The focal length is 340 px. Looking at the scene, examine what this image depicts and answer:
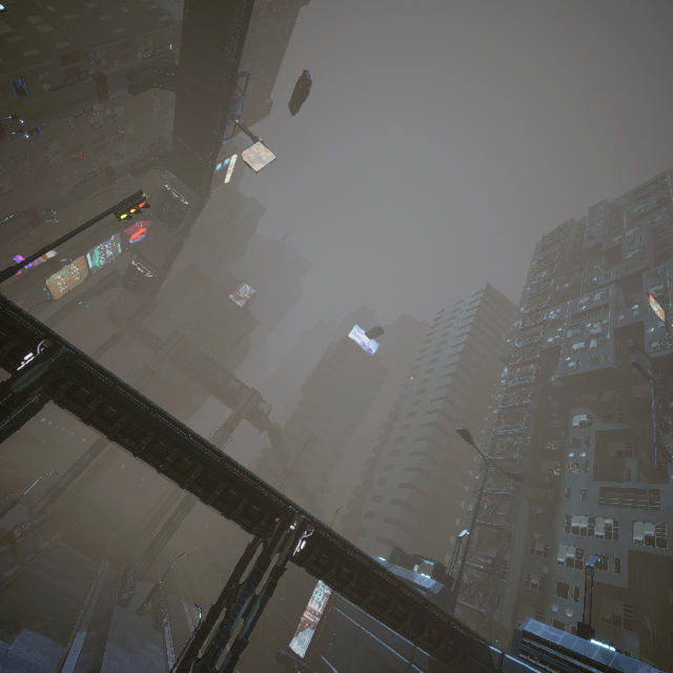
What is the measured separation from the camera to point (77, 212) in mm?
45469

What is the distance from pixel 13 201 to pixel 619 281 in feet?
255

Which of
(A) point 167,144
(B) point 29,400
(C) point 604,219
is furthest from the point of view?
(C) point 604,219

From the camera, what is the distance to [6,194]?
1439 inches

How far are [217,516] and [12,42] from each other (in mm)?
84540

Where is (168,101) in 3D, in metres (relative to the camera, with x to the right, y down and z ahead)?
(-23.40, -32.78, 46.94)

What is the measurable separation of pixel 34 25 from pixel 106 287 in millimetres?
32927

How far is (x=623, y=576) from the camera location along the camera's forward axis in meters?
27.3

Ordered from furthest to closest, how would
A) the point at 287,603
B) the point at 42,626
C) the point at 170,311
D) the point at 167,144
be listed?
the point at 170,311 → the point at 167,144 → the point at 287,603 → the point at 42,626

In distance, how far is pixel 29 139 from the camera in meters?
34.2

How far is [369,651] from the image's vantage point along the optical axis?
958 inches

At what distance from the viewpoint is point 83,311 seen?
75438 millimetres

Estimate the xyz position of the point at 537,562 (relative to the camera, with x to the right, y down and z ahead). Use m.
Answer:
(19.71, 22.08, 32.94)

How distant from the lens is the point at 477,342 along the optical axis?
2982 inches

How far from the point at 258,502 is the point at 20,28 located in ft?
140

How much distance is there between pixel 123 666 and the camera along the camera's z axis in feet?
73.4

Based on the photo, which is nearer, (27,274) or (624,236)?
(27,274)

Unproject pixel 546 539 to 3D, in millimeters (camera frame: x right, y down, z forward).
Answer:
(21002, 20370, 33688)

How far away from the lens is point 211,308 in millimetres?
79500

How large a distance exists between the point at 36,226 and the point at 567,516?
60057mm

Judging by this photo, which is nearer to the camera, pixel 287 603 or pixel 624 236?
pixel 287 603

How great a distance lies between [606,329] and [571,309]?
26.1 ft

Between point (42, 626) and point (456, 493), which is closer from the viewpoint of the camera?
point (42, 626)
